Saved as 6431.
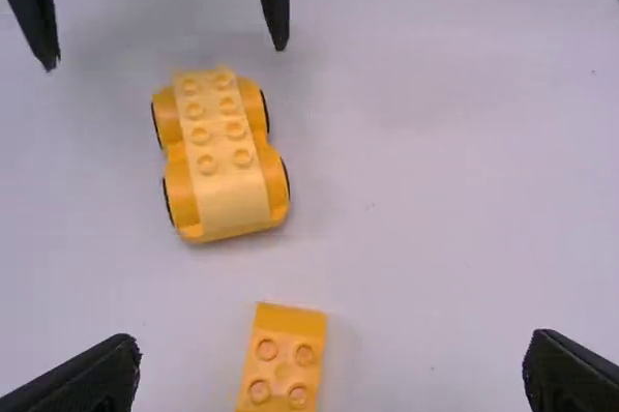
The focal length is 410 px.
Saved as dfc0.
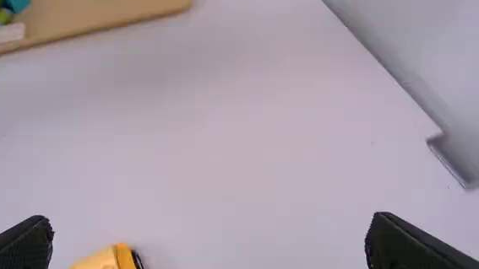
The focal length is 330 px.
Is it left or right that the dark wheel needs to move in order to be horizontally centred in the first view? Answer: right
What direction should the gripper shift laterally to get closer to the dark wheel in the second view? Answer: left
